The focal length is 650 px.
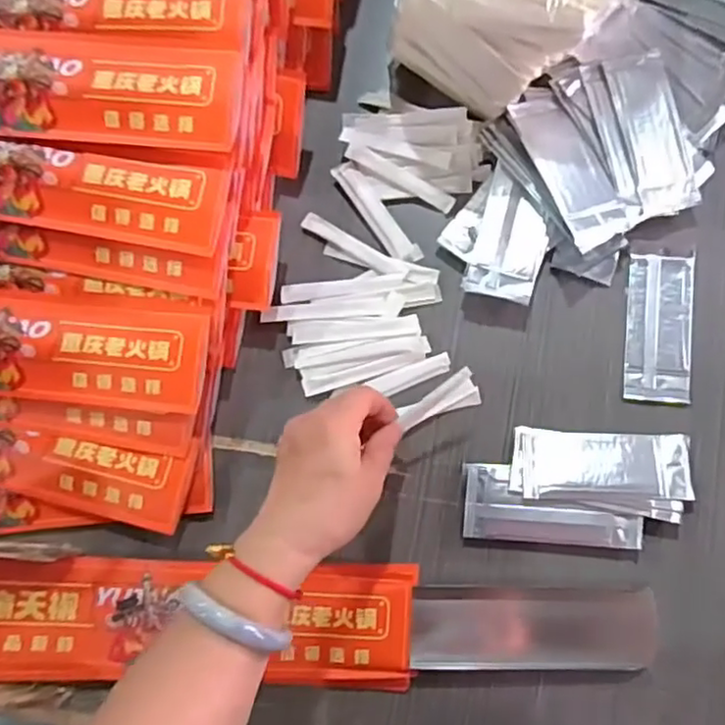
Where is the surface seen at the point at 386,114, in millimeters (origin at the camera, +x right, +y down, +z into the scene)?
(25, -191, 525)

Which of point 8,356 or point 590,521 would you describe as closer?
point 590,521

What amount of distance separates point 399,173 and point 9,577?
403 millimetres

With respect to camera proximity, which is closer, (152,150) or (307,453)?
(307,453)

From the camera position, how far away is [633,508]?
0.42 meters

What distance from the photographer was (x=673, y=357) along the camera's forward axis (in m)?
0.45

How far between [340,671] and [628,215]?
1.250ft

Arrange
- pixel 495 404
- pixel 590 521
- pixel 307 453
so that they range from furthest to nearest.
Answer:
1. pixel 495 404
2. pixel 590 521
3. pixel 307 453

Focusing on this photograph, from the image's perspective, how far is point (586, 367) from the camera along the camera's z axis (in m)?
0.46

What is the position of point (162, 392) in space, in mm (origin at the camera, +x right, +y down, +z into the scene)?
(-131, 23, 480)

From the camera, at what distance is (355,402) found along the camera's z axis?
0.41m

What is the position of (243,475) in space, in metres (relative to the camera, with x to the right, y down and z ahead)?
(-0.081, 0.084, 0.491)

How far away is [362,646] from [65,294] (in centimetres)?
31.8

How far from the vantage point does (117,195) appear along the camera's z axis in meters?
0.49

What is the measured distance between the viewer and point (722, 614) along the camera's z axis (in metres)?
0.41

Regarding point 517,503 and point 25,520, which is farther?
point 25,520

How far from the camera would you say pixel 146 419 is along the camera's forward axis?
0.49m

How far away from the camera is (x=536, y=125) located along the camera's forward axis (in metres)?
0.48

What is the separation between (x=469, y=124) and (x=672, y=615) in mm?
391

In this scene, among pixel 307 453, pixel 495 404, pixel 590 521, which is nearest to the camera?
pixel 307 453

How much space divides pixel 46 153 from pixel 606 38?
41.1 centimetres

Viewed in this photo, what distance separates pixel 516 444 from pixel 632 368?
0.10 meters

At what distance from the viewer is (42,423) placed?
1.673 feet
